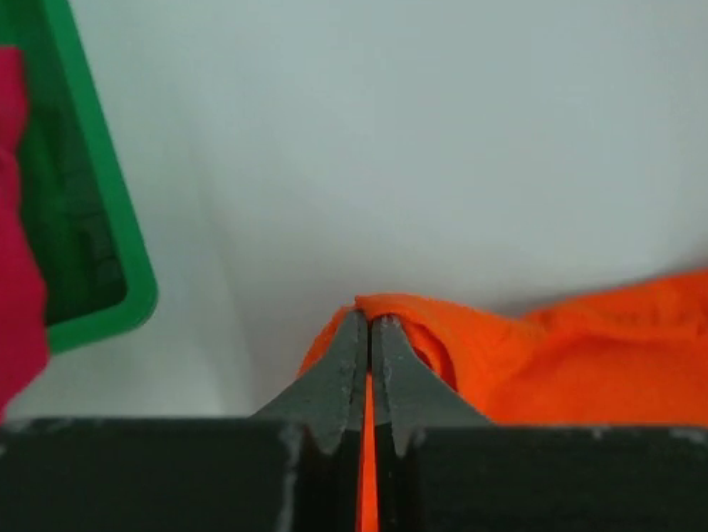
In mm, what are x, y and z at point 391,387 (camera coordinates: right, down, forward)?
(6, 20, 93)

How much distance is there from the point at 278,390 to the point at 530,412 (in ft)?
0.46

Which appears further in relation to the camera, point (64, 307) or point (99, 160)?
point (64, 307)

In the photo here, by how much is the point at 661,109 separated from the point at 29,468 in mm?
442

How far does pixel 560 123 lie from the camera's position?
365 millimetres

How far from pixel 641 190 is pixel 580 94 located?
7.7 cm

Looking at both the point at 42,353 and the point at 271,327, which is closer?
the point at 42,353

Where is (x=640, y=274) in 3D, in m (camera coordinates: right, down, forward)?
(0.186, 0.006, 0.353)

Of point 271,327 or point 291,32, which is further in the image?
point 291,32

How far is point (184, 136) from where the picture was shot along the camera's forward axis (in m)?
0.32

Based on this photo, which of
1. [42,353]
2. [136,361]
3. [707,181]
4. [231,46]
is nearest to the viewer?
[42,353]

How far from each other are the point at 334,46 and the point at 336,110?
0.143ft

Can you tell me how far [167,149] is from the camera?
0.31m

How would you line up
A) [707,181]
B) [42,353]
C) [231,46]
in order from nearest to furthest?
[42,353] → [231,46] → [707,181]

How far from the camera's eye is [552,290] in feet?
1.11

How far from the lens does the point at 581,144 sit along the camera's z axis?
0.36m

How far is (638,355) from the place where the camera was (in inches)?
12.89

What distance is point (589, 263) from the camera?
13.66 inches

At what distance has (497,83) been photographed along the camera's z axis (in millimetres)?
362

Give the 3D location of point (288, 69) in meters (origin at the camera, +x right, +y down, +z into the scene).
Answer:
(-0.040, -0.119, 0.336)

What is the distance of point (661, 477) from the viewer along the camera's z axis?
3.2cm

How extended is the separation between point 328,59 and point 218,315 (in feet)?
0.56
